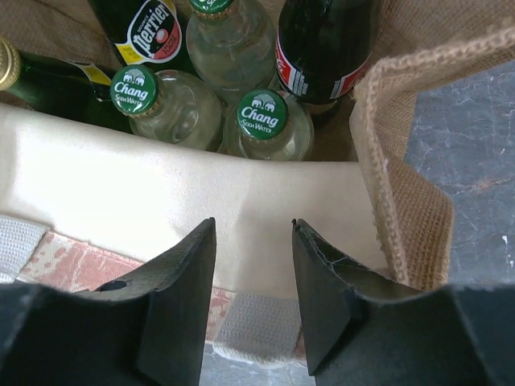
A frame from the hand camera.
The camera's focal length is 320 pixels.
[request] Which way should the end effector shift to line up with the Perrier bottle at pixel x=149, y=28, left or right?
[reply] The Perrier bottle at pixel x=149, y=28? left.
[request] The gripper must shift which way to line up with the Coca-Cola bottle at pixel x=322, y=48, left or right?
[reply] Right, as far as I can tell.
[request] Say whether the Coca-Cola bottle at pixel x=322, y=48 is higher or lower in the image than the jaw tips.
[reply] In the image, the Coca-Cola bottle at pixel x=322, y=48 appears higher than the jaw tips.
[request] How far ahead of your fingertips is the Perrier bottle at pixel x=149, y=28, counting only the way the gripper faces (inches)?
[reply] 5.2in forward.
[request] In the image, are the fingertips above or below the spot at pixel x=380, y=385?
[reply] The fingertips appear above the spot at pixel x=380, y=385 in the image.
